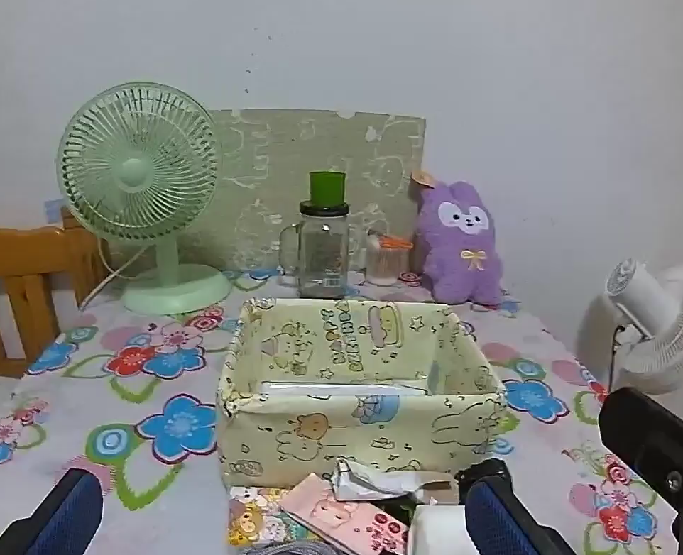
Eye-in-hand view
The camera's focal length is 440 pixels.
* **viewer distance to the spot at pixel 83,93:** 24 inches.
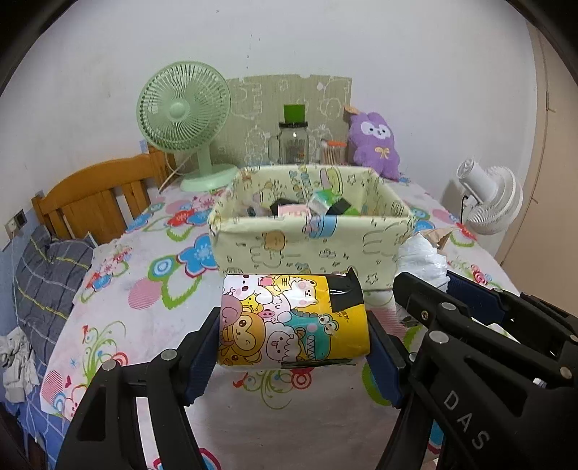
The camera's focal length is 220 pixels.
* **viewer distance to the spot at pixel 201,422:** 5 inches.
